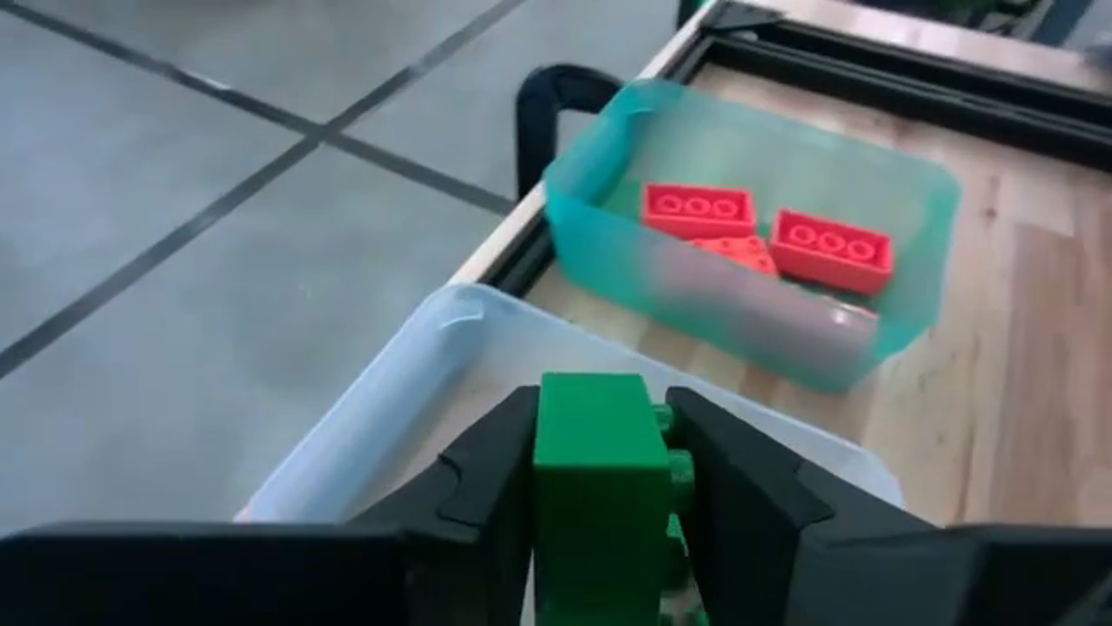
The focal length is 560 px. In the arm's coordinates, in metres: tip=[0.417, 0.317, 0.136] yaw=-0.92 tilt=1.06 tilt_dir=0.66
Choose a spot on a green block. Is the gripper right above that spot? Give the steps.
Green block: pixel (600, 473)
Spot straight below the gripper: (612, 416)
Gap right in the image ≈ -0.004 m
Gap up in the image ≈ -0.023 m
Image right, in the arm's axes = (cos(yaw), sin(yaw)) = (cos(-0.92), sin(-0.92)) = (0.606, -0.796)
Image up, in the arm's axes = (-sin(yaw), cos(yaw)) = (0.796, 0.606)
Move = gap right × image right + gap up × image up = -0.004 × (0.606, -0.796) + (-0.023) × (0.796, 0.606) = (-0.021, -0.011) m
Target = tip + move = (0.417, 0.317) + (-0.021, -0.011) = (0.396, 0.306) m
Length of the move = √((-0.021)² + (-0.011)²) = 0.024 m
Lined up (within 0.02 m)? 0.024 ≥ 0.02, so no
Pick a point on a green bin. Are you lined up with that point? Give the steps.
Green bin: pixel (600, 188)
Spot straight below the gripper: (612, 416)
Gap right in the image ≈ 0.013 m, after correcting for the viewing angle (in raw pixels, the point is left of the landing spot)
Gap up in the image ≈ 0.227 m
Image right, in the arm's axes = (cos(yaw), sin(yaw)) = (cos(-0.92), sin(-0.92)) = (0.606, -0.796)
Image up, in the arm's axes = (-sin(yaw), cos(yaw)) = (0.796, 0.606)
Move = gap right × image right + gap up × image up = 0.013 × (0.606, -0.796) + 0.227 × (0.796, 0.606) = (0.189, 0.127) m
Target = tip + move = (0.417, 0.317) + (0.189, 0.127) = (0.606, 0.444) m
Length of the move = √(0.189² + 0.127²) = 0.228 m
Lined up (within 0.02 m)? 0.228 ≥ 0.02, so no
